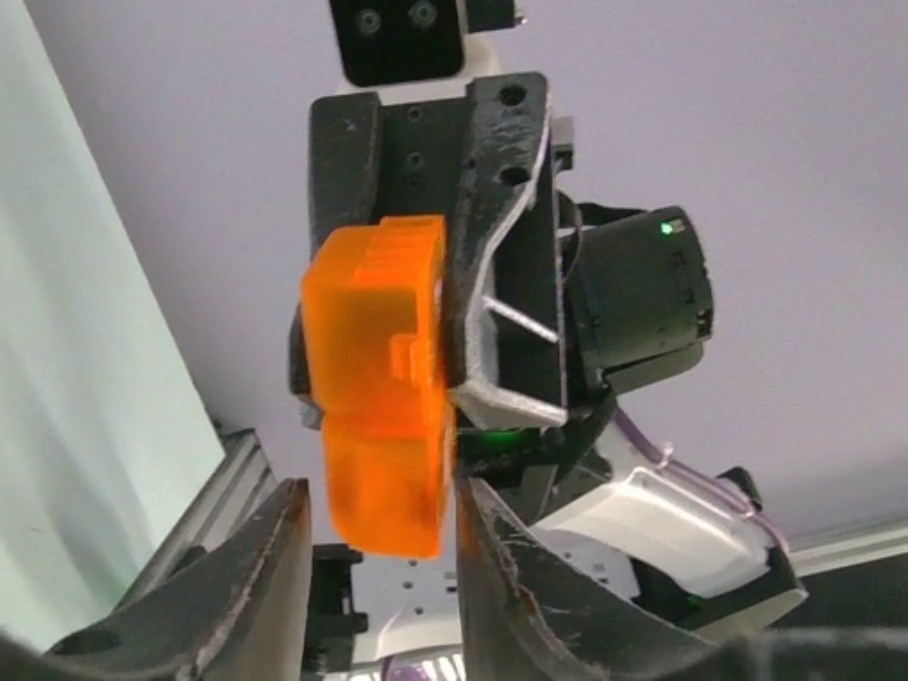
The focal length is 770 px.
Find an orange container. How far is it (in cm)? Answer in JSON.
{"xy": [374, 270], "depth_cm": 12.6}
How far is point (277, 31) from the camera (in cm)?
68.9
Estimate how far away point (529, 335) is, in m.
0.20
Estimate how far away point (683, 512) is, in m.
0.42
